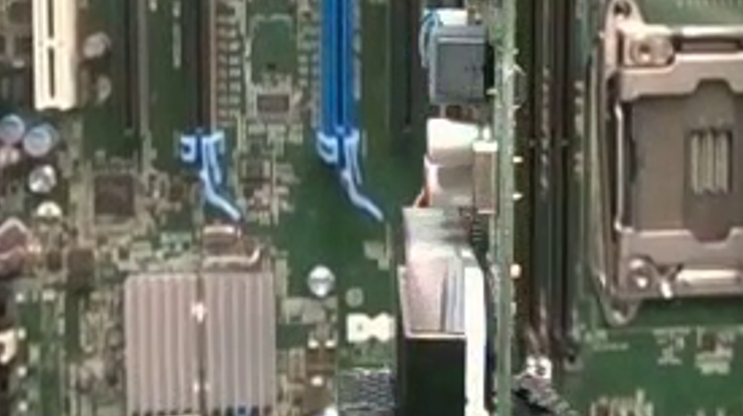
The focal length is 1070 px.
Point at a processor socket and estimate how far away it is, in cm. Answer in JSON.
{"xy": [709, 125], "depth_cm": 33.0}
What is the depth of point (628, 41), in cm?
32.4
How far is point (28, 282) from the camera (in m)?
0.317
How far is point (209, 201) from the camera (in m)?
0.319
